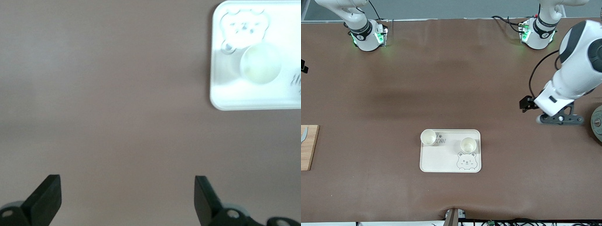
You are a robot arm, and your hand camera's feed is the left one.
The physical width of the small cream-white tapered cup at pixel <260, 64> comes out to 8.6 centimeters.
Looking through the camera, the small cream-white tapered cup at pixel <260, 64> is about 47.3 centimeters away.
